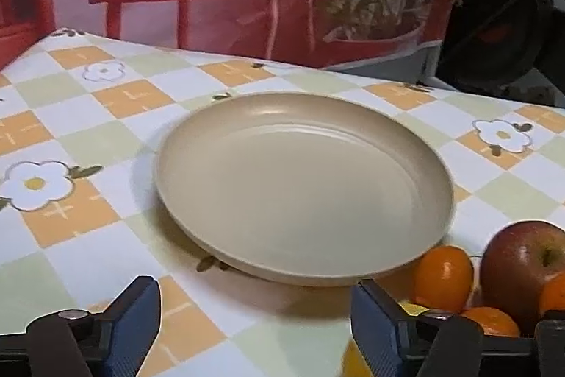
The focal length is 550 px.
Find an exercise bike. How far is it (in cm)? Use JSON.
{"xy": [506, 29], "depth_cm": 133.9}
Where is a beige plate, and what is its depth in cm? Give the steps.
Position in the image: (298, 188)
Edge pixels: (155, 170), (452, 207)
Size in pixels = √((452 - 155)² + (207 - 170)²) = 299 px
Actual size ≈ 19.3 cm
Depth = focal length · actual size / size in pixels = 550 · 19.3 / 299 = 35.5 cm
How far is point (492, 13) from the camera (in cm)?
134.3
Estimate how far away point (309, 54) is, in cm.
114.7
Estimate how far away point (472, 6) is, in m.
1.393
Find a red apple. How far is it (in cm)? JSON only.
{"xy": [527, 252], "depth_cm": 26.4}
